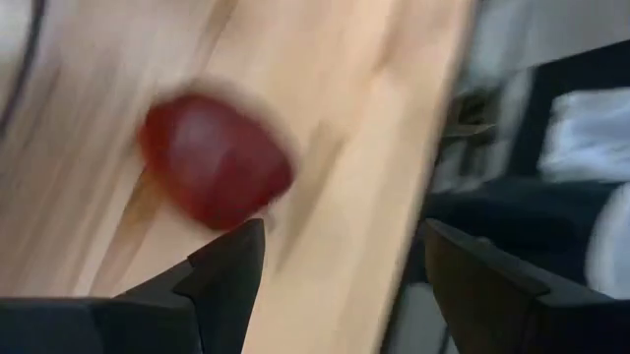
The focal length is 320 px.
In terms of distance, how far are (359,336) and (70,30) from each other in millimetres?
300

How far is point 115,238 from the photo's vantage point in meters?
0.18

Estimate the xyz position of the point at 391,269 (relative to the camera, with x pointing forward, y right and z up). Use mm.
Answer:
(304, 71, -86)

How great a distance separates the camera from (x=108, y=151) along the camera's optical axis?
17.4 centimetres

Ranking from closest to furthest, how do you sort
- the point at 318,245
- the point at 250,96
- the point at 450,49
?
the point at 250,96 < the point at 318,245 < the point at 450,49

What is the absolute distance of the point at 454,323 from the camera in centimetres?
8.6

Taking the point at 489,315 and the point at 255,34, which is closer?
the point at 489,315

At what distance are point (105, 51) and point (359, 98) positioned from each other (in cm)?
18.3

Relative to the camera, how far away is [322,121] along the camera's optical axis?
254mm

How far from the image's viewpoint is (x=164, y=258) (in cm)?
19.2

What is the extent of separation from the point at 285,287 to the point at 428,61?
258 mm

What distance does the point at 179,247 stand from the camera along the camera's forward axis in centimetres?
19.7

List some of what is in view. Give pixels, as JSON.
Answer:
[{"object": "fruit", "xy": [217, 158]}]

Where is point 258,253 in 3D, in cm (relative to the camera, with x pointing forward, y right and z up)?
(9.6, -1.8, -2.2)

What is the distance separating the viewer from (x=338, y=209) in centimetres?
26.6

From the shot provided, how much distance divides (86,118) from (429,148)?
0.29 meters

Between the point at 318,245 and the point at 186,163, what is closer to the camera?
the point at 186,163

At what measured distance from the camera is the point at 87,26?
0.17m
